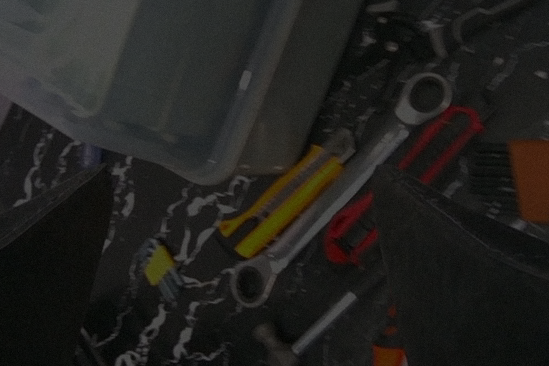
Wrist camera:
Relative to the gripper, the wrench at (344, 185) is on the right.
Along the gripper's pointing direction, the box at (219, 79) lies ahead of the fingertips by 11.9 centimetres.
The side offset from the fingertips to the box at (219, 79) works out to 0.7 centimetres left.
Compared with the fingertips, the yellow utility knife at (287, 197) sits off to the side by 4.1 centimetres right.
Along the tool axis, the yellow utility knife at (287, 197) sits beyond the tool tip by 11.0 centimetres.
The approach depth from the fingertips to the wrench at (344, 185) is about 10.4 centimetres.
